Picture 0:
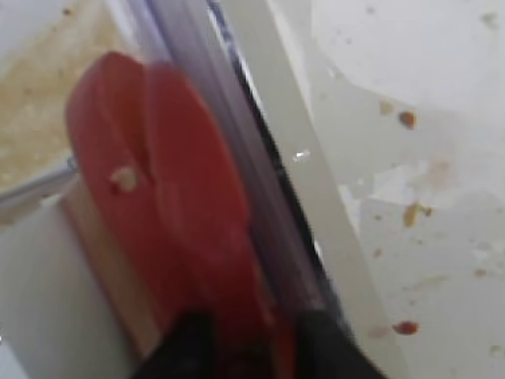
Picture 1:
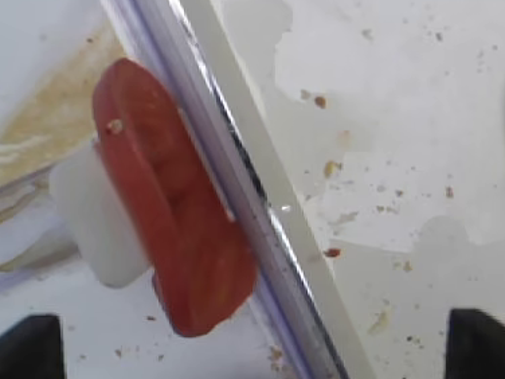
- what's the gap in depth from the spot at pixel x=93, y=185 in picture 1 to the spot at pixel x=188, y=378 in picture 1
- 0.071 m
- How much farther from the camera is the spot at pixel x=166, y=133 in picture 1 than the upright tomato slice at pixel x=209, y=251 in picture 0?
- 0.080 m
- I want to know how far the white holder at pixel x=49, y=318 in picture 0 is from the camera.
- 0.108 m
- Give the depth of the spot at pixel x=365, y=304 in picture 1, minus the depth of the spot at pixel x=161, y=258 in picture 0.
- 0.129 m
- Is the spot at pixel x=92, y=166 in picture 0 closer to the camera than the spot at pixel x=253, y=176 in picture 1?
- Yes
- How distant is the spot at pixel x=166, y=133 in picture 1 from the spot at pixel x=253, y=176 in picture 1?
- 0.043 m
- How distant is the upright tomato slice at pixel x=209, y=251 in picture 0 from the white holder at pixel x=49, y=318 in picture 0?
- 0.028 m
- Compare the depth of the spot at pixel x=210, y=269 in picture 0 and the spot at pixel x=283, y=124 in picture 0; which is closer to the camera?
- The spot at pixel x=210, y=269 in picture 0
